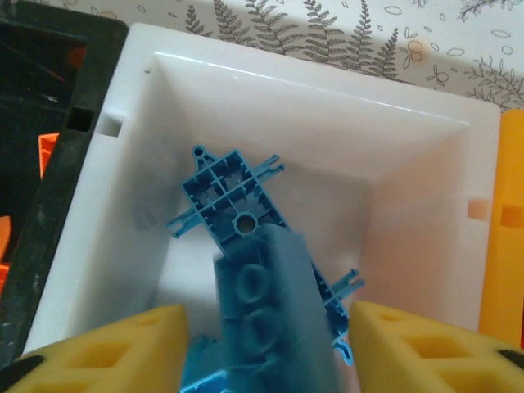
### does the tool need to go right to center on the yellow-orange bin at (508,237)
yes

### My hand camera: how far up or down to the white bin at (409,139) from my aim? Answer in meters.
Estimate: 0.042 metres up.

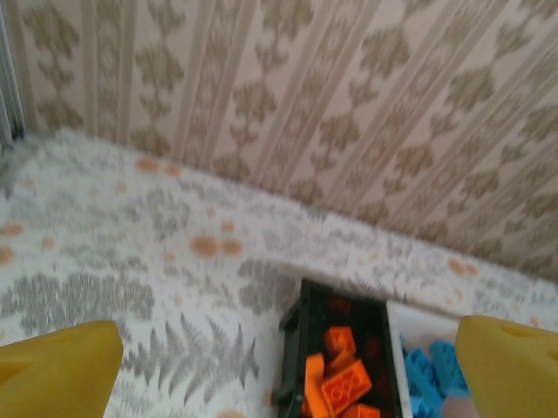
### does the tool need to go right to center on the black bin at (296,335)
yes

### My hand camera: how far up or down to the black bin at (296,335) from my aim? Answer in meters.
Estimate: 0.223 metres down.

